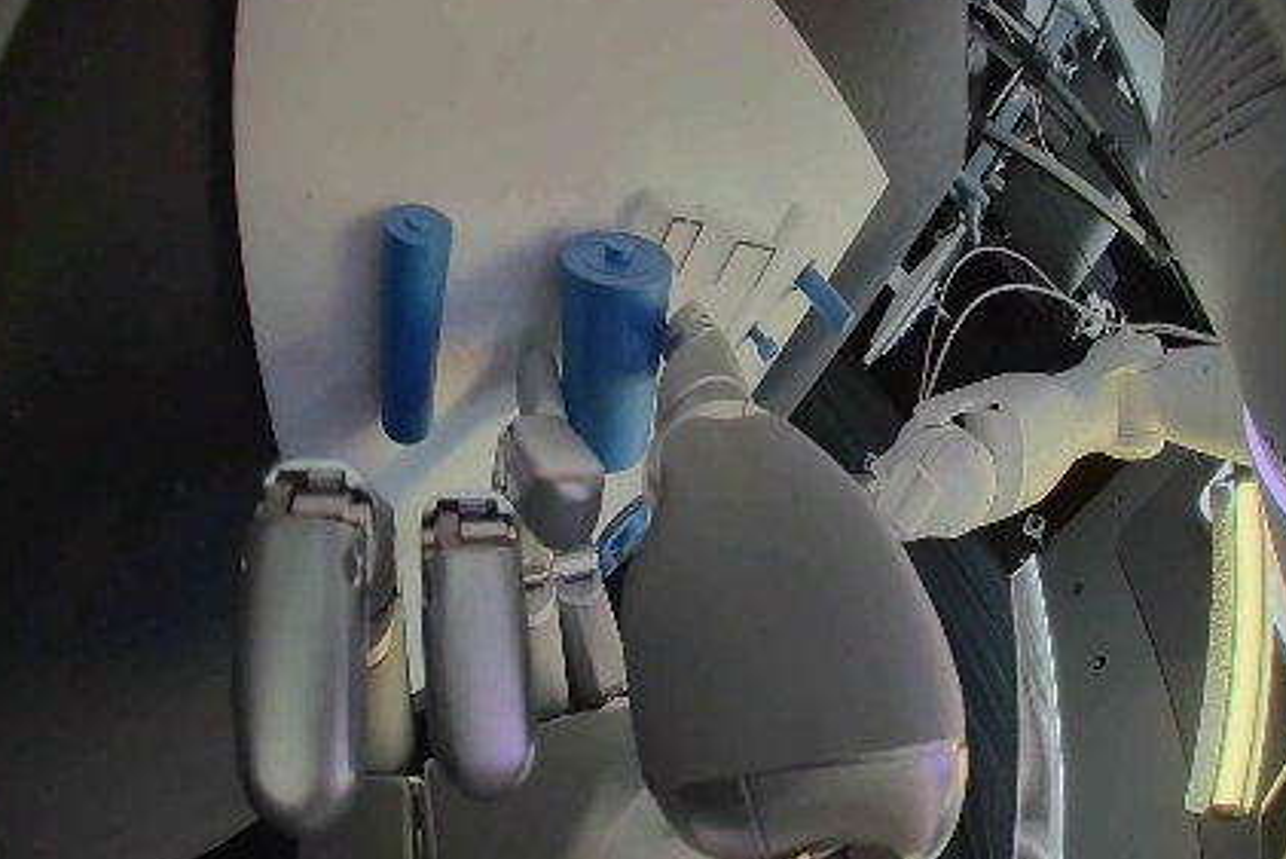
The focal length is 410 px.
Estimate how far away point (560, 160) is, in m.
0.095
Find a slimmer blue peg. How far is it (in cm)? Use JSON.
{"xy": [413, 313], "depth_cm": 7.8}
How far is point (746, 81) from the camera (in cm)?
11.5
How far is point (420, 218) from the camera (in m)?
0.072
